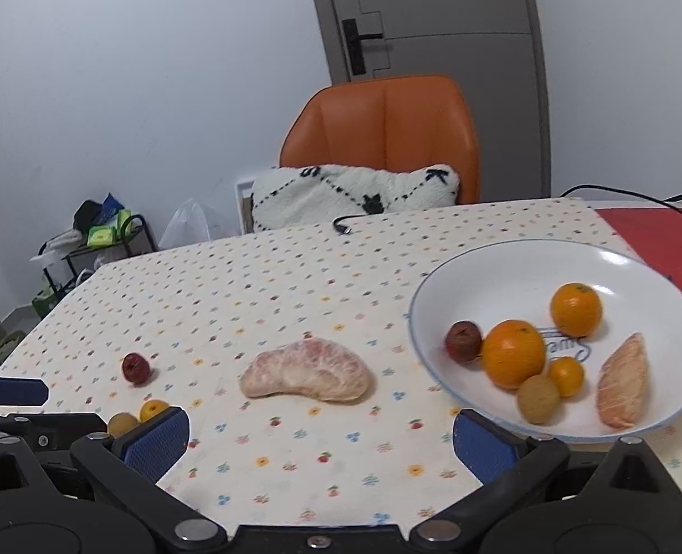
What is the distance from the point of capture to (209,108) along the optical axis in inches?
63.80

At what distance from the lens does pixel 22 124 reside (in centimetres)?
160.6

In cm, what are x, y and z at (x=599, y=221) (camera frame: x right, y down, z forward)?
(30.1, -7.0, 41.1)

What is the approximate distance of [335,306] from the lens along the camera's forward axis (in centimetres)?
35.7

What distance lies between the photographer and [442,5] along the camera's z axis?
1.359 meters

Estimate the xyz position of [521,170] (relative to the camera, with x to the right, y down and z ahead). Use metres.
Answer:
(0.797, -0.482, 1.671)

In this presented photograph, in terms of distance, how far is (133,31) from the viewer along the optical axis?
1.429 meters

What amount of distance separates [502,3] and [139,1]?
5.005 feet

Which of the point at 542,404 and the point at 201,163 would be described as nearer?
the point at 542,404

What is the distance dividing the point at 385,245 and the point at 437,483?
0.297m

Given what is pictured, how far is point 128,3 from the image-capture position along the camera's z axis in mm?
1361

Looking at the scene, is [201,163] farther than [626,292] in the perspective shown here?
Yes

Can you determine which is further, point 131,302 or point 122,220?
point 122,220

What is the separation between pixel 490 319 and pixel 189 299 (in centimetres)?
30.4

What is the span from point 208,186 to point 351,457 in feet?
5.791

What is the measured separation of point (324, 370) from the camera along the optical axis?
26.6 cm

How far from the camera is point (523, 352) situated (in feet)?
0.713

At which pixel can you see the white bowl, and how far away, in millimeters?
(518, 272), 315 millimeters
